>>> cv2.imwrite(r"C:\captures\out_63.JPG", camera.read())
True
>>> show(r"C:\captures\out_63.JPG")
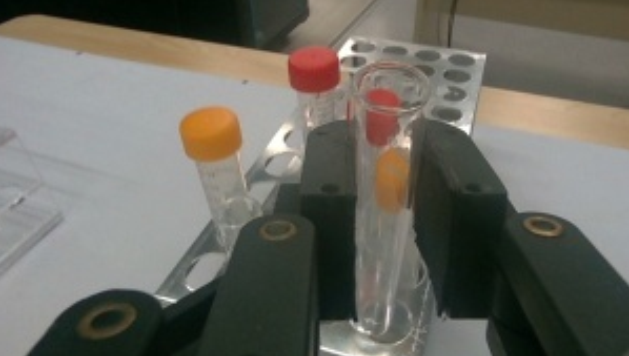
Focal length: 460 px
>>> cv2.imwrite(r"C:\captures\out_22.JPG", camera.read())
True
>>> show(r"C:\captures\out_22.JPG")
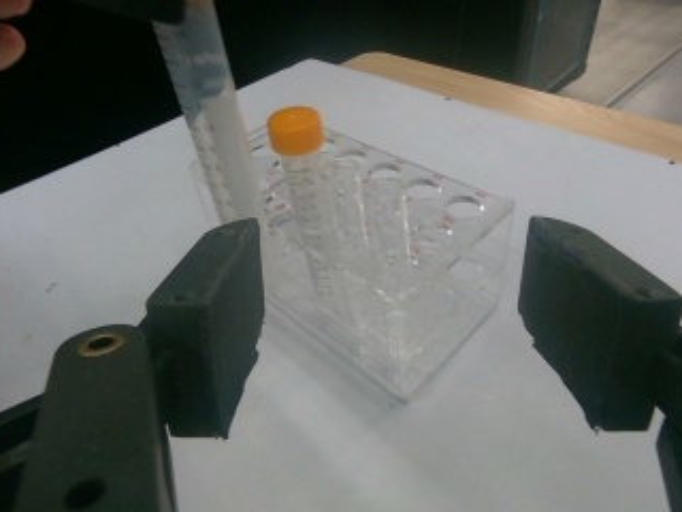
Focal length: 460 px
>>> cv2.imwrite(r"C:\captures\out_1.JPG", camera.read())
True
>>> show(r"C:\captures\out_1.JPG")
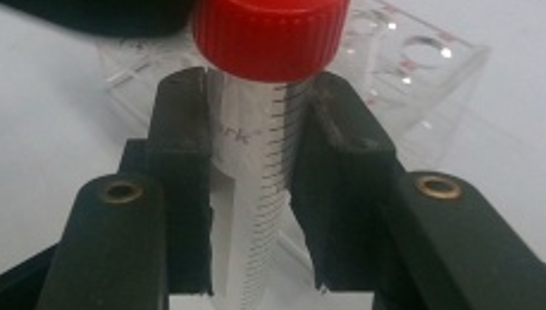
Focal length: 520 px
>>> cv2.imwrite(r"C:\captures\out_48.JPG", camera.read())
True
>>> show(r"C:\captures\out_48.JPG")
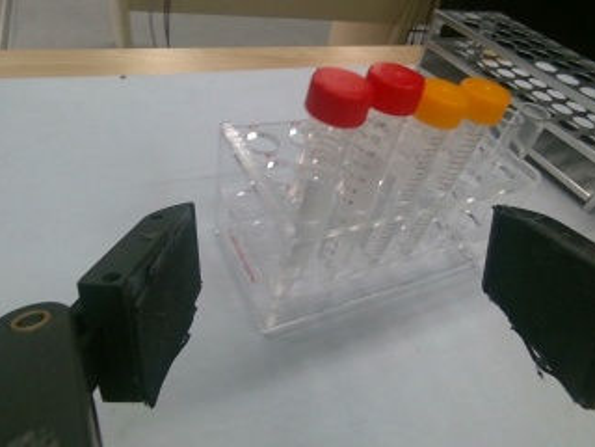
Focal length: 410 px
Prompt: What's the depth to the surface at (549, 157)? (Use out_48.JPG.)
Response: 14.0 inches.

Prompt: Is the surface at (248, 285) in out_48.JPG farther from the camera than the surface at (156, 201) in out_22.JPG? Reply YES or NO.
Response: NO.

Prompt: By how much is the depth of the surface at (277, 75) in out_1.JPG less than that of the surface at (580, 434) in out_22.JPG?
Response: 5.3 inches.

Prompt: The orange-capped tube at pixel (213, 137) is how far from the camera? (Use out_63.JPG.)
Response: 6.3 inches.

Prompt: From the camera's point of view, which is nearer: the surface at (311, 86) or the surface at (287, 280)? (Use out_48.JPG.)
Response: The surface at (311, 86).

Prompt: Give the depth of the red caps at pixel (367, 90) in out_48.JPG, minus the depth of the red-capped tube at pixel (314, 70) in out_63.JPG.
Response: -2.1 inches.

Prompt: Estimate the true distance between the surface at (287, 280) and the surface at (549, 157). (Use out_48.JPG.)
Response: 11.8 inches.

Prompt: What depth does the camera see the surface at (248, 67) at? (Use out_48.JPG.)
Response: 18.0 inches.

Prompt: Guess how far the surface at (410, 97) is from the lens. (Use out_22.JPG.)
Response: 17.8 inches.

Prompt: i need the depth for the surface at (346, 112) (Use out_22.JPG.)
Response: 17.5 inches.

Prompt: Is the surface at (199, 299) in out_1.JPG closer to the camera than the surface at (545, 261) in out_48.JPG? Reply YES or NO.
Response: NO.

